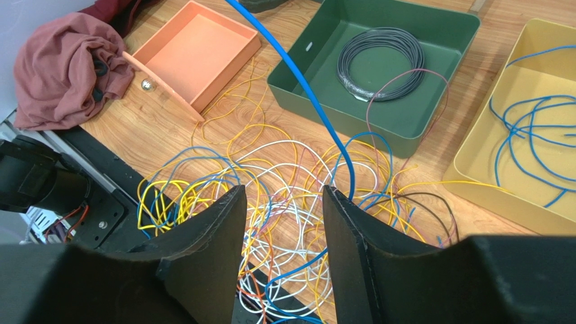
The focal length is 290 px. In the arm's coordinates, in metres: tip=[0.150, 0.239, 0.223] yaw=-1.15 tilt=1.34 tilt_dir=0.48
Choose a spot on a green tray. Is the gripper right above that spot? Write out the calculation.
Green tray: pixel (444, 28)
Going straight down, the gripper lands at: (331, 252)
Offset right in the image ≈ 0.171 m
Offset up in the image ≈ 0.266 m
Image right, in the arm's axes = (cos(yaw), sin(yaw)) = (cos(-1.15), sin(-1.15)) = (0.408, -0.913)
Image up, in the arm's axes = (-sin(yaw), cos(yaw)) = (0.913, 0.408)
Move = offset right · image right + offset up · image up = 0.171 · (0.408, -0.913) + 0.266 · (0.913, 0.408) = (0.313, -0.048) m
Target = tip + move = (0.150, 0.239) + (0.313, -0.048) = (0.463, 0.191) m
Length of the move = √(0.313² + (-0.048)²) = 0.317 m
Lined up (within 0.02 m)? 0.317 ≥ 0.02, so no
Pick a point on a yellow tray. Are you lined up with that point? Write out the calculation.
Yellow tray: pixel (541, 75)
Going straight down, the gripper lands at: (331, 252)
Offset right in the image ≈ 0.269 m
Offset up in the image ≈ 0.194 m
Image right, in the arm's axes = (cos(yaw), sin(yaw)) = (cos(-1.15), sin(-1.15)) = (0.408, -0.913)
Image up, in the arm's axes = (-sin(yaw), cos(yaw)) = (0.913, 0.408)
Move = offset right · image right + offset up · image up = 0.269 · (0.408, -0.913) + 0.194 · (0.913, 0.408) = (0.287, -0.166) m
Target = tip + move = (0.150, 0.239) + (0.287, -0.166) = (0.437, 0.073) m
Length of the move = √(0.287² + (-0.166)²) = 0.332 m
Lined up (within 0.02 m)? 0.332 ≥ 0.02, so no
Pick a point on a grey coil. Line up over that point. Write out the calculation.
Grey coil: pixel (390, 37)
Going straight down, the gripper lands at: (331, 252)
Offset right in the image ≈ 0.108 m
Offset up in the image ≈ 0.290 m
Image right, in the arm's axes = (cos(yaw), sin(yaw)) = (cos(-1.15), sin(-1.15)) = (0.408, -0.913)
Image up, in the arm's axes = (-sin(yaw), cos(yaw)) = (0.913, 0.408)
Move = offset right · image right + offset up · image up = 0.108 · (0.408, -0.913) + 0.290 · (0.913, 0.408) = (0.309, 0.020) m
Target = tip + move = (0.150, 0.239) + (0.309, 0.020) = (0.459, 0.259) m
Length of the move = √(0.309² + 0.020²) = 0.310 m
Already lined up (within 0.02 m)? 0.310 ≥ 0.02, so no
